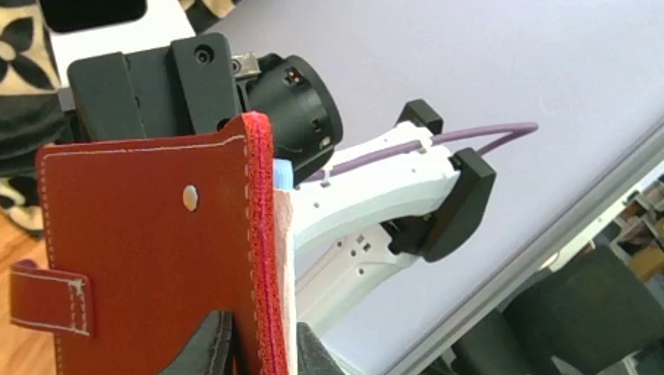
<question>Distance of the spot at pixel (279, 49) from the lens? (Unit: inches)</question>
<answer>32.9 in</answer>
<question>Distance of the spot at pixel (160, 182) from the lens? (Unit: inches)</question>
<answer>5.6 in</answer>
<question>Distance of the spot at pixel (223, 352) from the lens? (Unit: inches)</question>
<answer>4.5 in</answer>
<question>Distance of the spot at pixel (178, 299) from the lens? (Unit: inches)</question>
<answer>5.6 in</answer>
